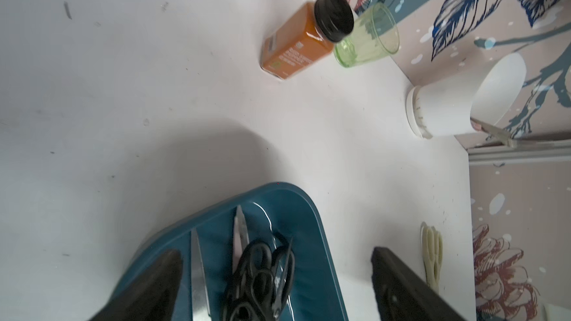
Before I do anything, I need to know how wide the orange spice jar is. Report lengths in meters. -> Approx. 0.052 meters
